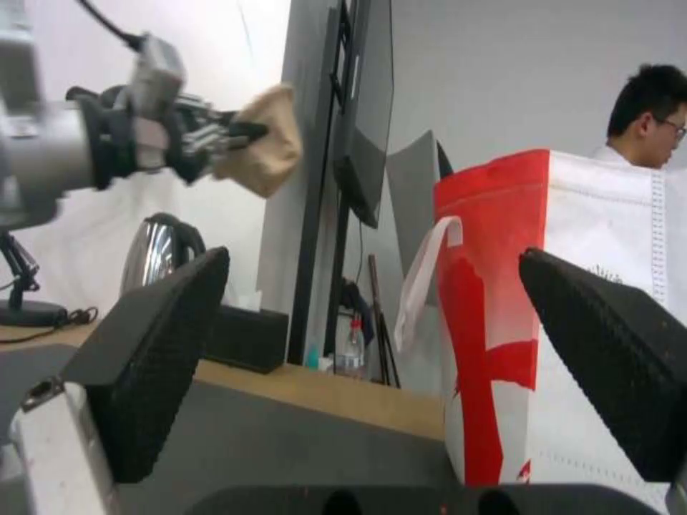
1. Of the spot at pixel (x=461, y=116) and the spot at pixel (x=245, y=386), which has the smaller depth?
The spot at pixel (x=245, y=386).
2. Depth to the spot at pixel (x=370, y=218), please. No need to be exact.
Around 5ft.
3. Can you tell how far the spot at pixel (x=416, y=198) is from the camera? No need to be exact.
Around 6ft.
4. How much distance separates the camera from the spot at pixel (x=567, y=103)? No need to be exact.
Around 8ft.
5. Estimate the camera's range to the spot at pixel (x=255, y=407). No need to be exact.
Around 2ft.
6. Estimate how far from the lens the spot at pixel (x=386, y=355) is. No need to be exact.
Around 8ft.
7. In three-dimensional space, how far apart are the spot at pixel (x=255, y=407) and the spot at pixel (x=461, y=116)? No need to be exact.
Around 9ft.
